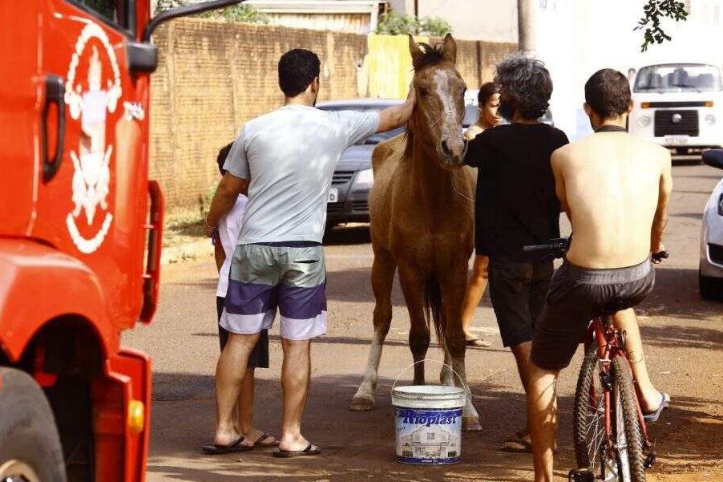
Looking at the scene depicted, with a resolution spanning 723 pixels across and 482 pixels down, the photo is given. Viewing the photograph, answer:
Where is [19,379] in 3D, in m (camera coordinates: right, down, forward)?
(-0.94, 0.38, 5.36)

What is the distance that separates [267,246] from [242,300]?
1.11ft

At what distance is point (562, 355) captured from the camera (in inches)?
334

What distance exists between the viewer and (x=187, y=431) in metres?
11.6

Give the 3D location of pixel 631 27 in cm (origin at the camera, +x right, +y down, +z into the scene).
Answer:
(939, -742, 6807)

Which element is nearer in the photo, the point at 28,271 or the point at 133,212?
the point at 28,271

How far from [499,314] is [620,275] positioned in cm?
202

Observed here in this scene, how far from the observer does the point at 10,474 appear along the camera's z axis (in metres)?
5.23

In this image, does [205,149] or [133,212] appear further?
[205,149]

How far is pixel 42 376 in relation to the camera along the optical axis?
20.6ft

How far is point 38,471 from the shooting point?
5.45m

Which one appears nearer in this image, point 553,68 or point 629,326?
point 629,326

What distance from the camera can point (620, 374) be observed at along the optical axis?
26.9 feet

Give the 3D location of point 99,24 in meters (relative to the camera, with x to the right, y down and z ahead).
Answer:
(-0.86, -0.71, 6.41)

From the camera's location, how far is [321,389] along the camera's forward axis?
1355 centimetres

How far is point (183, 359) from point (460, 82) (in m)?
4.78

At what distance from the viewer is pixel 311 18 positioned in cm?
5743

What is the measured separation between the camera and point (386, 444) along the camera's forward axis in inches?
437

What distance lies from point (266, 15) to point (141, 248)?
47562mm

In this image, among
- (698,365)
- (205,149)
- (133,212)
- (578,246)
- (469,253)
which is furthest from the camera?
(205,149)

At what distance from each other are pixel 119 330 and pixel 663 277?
50.8ft

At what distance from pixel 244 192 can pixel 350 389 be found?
124 inches

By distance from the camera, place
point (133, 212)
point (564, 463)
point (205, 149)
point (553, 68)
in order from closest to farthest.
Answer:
point (133, 212), point (564, 463), point (205, 149), point (553, 68)
